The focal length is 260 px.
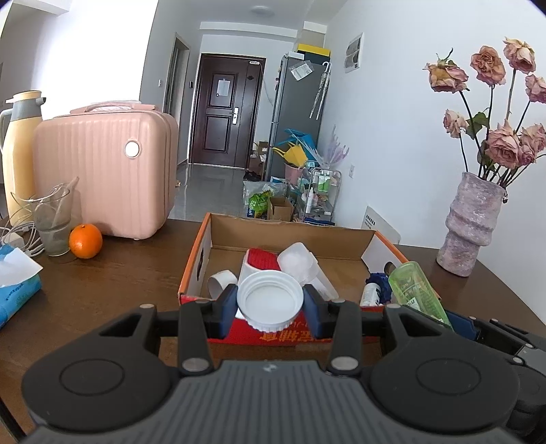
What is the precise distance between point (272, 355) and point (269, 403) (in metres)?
0.243

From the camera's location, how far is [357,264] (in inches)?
19.03

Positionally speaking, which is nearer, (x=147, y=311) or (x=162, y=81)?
(x=147, y=311)

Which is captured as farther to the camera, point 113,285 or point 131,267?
point 131,267

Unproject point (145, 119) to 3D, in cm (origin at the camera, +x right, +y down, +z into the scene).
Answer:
(-19.6, -16.9, 34.1)

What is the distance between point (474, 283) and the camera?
46.8 cm

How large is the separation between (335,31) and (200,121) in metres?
2.820

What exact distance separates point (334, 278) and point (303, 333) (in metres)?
0.185

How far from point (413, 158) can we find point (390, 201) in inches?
10.73

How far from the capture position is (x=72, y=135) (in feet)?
1.052

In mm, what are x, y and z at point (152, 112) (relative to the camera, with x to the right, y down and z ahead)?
(-201, -195, 368)

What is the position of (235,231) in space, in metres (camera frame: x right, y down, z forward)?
(-0.062, 0.006, 0.451)

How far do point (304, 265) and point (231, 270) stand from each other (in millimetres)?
142

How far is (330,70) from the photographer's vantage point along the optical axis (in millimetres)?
2458

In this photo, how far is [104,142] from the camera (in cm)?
33.7

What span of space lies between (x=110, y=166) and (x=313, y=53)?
9.889 ft

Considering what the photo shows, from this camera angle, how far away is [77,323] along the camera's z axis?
23.3 cm

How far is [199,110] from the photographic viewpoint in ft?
13.512

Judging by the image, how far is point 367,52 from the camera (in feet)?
5.011

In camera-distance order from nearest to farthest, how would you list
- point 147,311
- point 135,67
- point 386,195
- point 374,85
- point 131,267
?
point 147,311 < point 131,267 < point 386,195 < point 374,85 < point 135,67

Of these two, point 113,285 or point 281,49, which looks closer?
point 113,285

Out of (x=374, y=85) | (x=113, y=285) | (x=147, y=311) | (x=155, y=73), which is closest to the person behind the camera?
(x=147, y=311)

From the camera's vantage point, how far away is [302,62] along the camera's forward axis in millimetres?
2442
